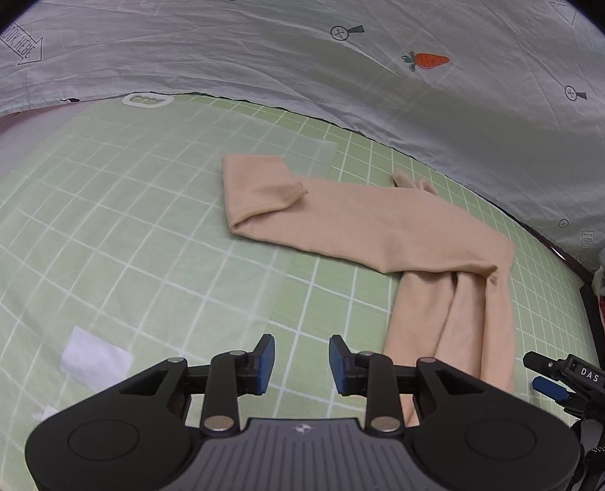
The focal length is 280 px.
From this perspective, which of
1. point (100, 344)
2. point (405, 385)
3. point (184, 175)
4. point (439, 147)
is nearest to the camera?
point (405, 385)

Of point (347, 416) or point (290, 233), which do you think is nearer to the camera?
point (347, 416)

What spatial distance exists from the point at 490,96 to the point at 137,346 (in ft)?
1.830

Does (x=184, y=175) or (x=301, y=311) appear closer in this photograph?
(x=301, y=311)

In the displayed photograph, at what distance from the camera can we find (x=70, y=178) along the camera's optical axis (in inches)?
8.93

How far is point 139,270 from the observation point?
202 millimetres

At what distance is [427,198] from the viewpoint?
1.025 feet

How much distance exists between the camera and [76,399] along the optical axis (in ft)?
0.446

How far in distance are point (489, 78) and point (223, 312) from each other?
19.56 inches

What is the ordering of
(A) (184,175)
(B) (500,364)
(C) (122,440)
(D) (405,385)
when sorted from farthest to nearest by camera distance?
(A) (184,175), (B) (500,364), (D) (405,385), (C) (122,440)

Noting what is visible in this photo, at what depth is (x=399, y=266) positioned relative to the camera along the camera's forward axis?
0.873ft

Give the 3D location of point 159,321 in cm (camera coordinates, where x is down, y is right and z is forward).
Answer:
(3.4, -10.5, 18.7)

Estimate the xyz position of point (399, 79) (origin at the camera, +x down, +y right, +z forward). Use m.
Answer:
(-0.313, 0.155, 0.351)

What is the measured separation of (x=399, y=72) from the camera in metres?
0.342

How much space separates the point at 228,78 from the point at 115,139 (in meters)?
0.222

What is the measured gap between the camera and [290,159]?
33.1 centimetres

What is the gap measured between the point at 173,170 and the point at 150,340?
0.619 ft

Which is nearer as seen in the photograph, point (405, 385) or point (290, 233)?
point (405, 385)

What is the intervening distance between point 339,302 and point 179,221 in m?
0.160

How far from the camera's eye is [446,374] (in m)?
0.084

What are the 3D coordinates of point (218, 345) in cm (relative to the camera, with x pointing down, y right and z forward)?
(5.0, -6.0, 19.2)

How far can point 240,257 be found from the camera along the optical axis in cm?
23.6

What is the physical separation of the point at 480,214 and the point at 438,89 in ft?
0.742
